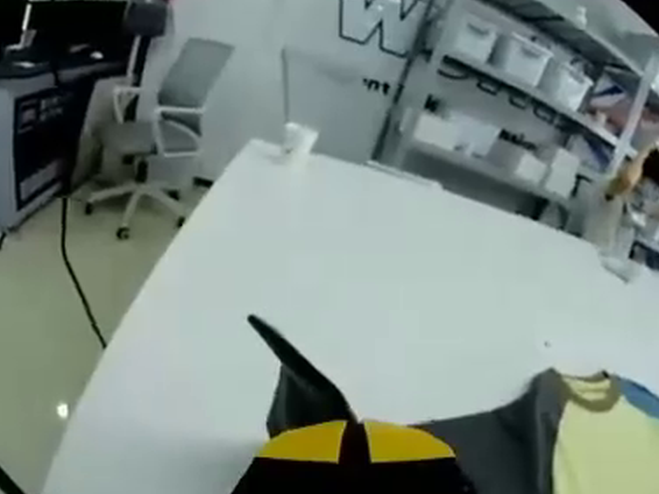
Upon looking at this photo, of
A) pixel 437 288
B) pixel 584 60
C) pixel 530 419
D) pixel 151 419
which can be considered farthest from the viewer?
pixel 584 60

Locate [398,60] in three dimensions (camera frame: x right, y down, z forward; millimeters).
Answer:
(449, -1266, 2266)

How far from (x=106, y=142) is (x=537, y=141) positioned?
9.625 ft

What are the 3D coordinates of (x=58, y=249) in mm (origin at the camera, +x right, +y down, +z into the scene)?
(-1271, 6, 1405)

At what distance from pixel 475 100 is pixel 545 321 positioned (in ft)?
7.778

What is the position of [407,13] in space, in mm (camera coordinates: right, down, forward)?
(495, -1580, 2111)

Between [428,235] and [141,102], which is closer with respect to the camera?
[428,235]

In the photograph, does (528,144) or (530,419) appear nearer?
(530,419)

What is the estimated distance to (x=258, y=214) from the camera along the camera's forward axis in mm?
511

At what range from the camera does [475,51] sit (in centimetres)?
174.3

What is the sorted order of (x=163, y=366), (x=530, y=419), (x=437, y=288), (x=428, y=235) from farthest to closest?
(x=428, y=235), (x=437, y=288), (x=530, y=419), (x=163, y=366)

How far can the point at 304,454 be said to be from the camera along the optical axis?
8.3 cm

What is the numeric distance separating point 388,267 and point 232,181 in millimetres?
293

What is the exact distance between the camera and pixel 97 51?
5.572 ft

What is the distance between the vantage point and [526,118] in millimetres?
2459

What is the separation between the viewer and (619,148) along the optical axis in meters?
1.880

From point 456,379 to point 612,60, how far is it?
2702 millimetres

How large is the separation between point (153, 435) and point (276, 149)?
2.327 ft

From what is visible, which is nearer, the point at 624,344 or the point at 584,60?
the point at 624,344

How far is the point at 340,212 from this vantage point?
597mm

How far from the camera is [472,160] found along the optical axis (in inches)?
78.39

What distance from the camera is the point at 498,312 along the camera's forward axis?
0.457 metres

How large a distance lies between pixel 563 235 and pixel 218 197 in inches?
38.59
